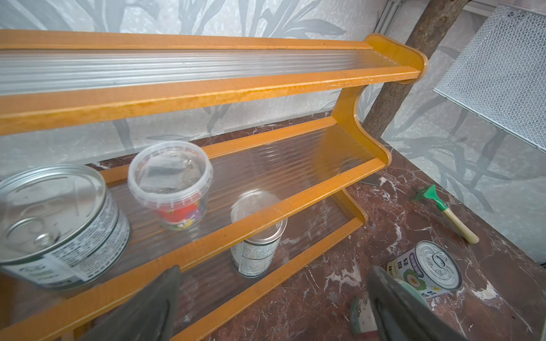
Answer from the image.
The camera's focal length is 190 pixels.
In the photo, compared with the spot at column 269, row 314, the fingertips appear higher.
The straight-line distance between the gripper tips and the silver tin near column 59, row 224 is 0.152 m.
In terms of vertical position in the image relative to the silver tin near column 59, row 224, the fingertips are further down.
